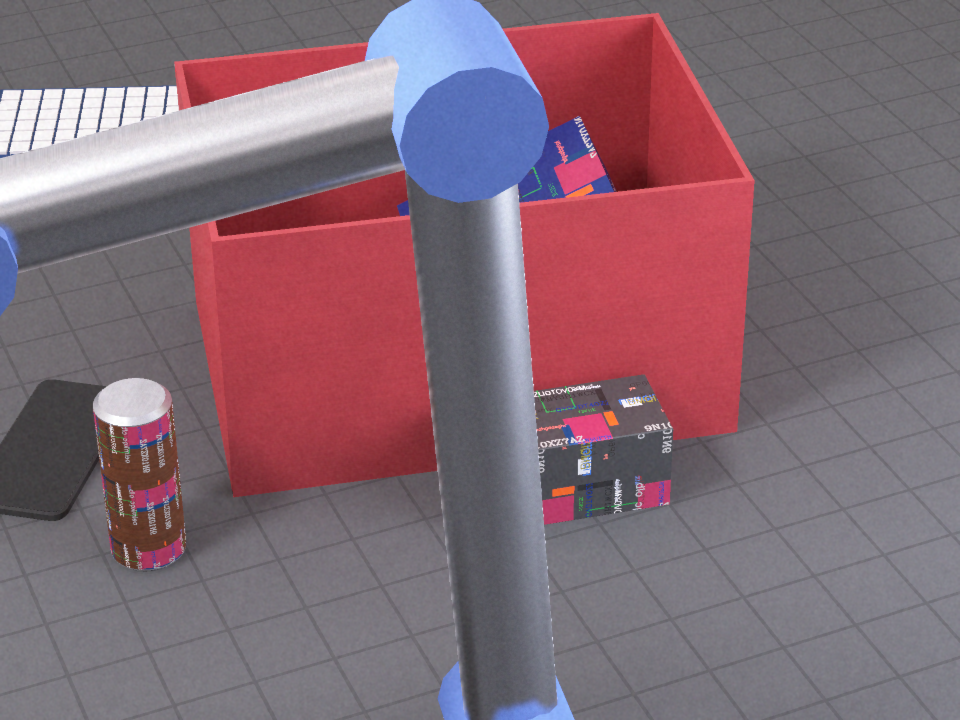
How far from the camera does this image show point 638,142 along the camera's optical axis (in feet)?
6.37

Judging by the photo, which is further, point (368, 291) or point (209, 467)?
point (209, 467)

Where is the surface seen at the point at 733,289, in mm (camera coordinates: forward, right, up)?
(1725, 182, 51)

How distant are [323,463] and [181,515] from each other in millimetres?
123

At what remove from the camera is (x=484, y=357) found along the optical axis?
1207 millimetres

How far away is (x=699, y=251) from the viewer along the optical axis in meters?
1.70

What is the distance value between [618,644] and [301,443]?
0.28m

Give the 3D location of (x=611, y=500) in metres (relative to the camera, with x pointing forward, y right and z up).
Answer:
(1.715, 0.094, -0.101)

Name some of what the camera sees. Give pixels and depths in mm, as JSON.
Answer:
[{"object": "phone", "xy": [49, 451], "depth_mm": 1774}]

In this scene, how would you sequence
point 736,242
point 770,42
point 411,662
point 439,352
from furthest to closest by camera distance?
point 770,42, point 736,242, point 411,662, point 439,352

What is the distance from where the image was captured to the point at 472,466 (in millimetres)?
1250

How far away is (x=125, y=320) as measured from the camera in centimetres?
192.9

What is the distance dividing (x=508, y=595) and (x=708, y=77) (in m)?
1.05

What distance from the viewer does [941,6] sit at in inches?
93.20

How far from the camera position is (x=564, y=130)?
1.86 m

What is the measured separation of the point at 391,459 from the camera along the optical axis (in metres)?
1.75

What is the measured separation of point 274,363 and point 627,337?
0.26m

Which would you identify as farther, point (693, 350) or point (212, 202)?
point (693, 350)
